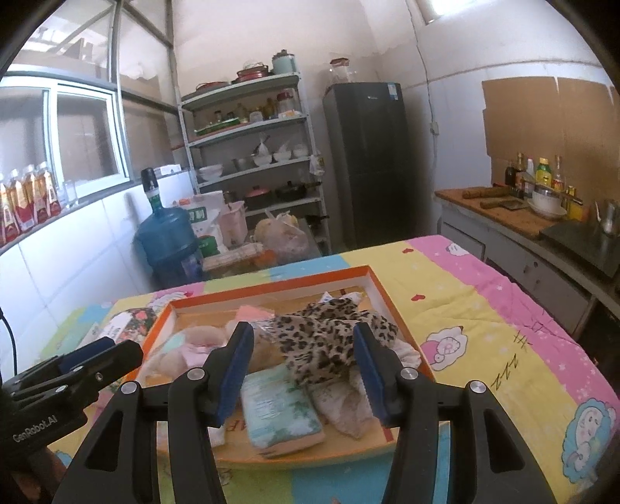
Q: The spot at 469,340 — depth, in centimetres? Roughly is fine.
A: 20 centimetres
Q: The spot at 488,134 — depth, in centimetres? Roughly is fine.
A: 93 centimetres
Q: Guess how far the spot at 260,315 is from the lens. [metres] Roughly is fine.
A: 0.28 metres
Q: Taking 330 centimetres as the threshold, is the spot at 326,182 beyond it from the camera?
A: No
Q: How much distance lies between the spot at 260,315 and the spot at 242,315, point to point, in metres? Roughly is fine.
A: 0.02 metres
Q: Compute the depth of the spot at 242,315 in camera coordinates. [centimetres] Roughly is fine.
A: 28 centimetres
